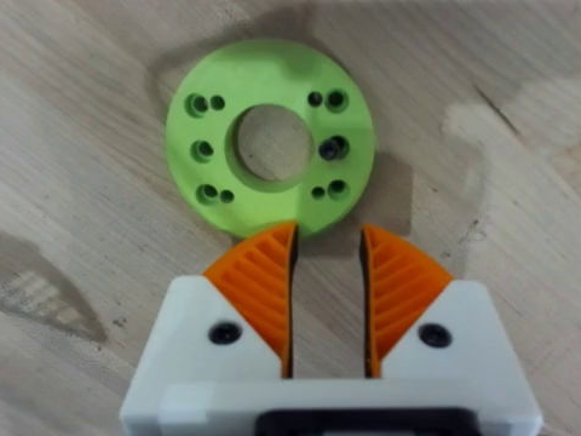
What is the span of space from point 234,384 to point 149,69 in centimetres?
14.4

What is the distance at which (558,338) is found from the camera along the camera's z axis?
23.1 cm

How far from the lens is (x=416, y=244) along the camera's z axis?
217 mm

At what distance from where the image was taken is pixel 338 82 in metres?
0.18

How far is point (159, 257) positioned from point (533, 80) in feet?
0.64

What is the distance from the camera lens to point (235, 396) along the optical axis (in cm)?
11.1

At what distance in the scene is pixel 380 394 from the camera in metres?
0.11

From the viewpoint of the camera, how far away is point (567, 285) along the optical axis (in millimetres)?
220

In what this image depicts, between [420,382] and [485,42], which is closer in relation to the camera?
[420,382]

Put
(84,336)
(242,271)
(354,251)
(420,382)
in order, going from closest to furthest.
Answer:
(420,382)
(242,271)
(354,251)
(84,336)

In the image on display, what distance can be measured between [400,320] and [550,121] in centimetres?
12.2

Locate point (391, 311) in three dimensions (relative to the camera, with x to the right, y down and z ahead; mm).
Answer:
(35, 32, 151)

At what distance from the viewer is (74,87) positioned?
0.667ft

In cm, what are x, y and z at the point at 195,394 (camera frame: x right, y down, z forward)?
(-2.4, 4.4, 11.3)

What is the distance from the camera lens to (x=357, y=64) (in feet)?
0.63

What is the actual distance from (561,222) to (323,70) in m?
0.14

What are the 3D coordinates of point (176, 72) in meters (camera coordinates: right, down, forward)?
(-0.050, -0.064, 0.198)

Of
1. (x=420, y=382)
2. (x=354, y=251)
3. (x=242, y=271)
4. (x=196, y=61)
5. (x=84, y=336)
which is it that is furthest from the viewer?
(x=84, y=336)

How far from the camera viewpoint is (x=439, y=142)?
200 mm

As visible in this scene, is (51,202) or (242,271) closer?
(242,271)

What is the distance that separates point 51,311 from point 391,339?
193 millimetres

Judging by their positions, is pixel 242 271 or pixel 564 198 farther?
pixel 564 198

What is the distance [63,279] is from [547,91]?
253 mm
